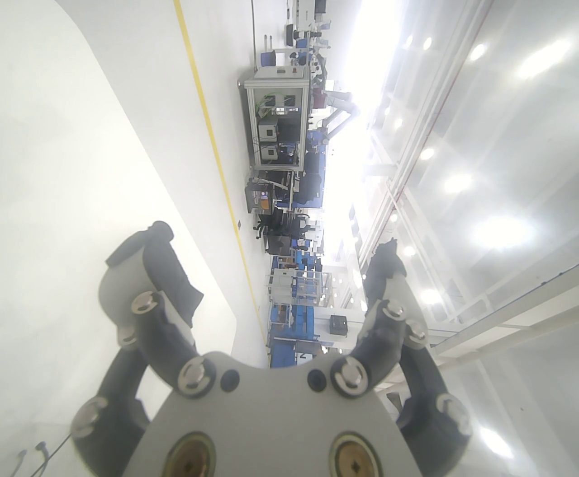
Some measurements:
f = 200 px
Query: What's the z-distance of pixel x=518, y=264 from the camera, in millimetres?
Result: 3064
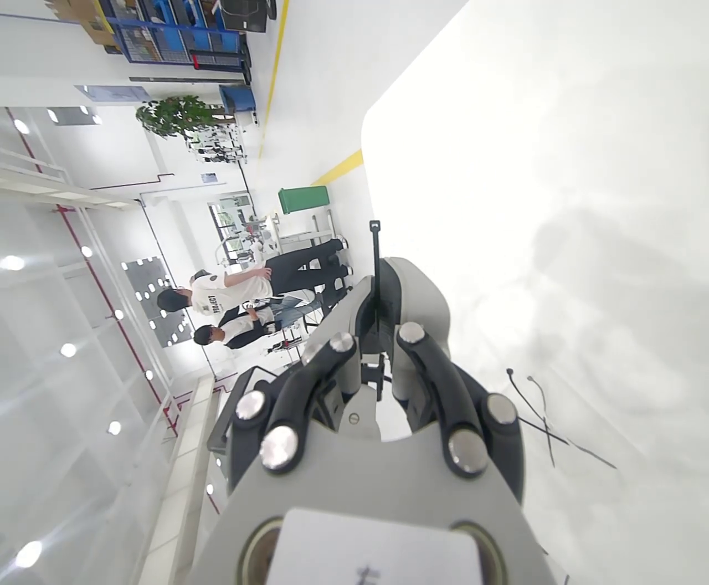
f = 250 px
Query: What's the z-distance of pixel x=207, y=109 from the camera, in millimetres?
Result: 4213
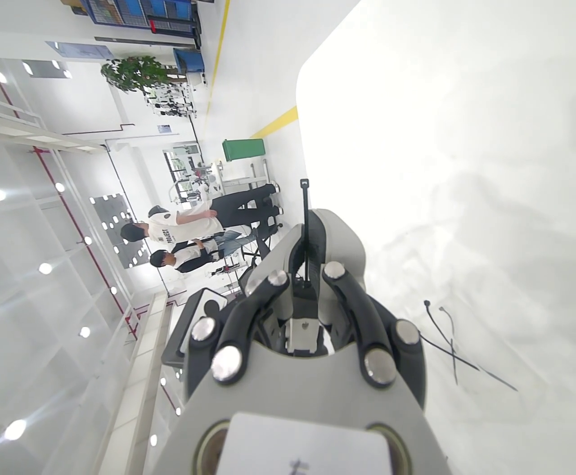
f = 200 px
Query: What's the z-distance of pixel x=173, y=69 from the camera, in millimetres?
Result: 4139
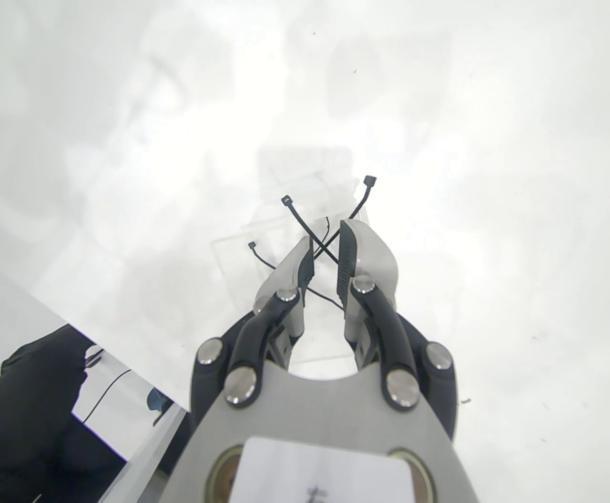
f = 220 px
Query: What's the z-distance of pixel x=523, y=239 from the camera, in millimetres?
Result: 147
